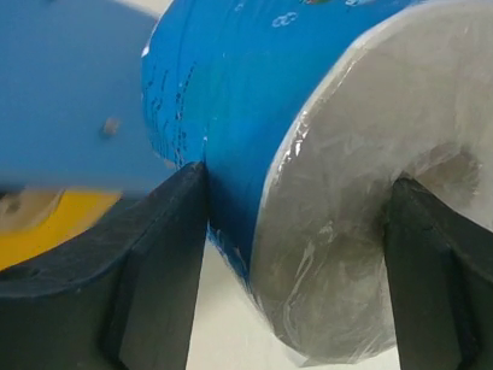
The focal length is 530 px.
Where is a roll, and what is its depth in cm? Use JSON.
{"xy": [339, 77], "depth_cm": 11.7}
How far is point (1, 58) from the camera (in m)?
0.27
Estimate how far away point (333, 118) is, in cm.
12.0
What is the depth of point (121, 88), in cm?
33.6
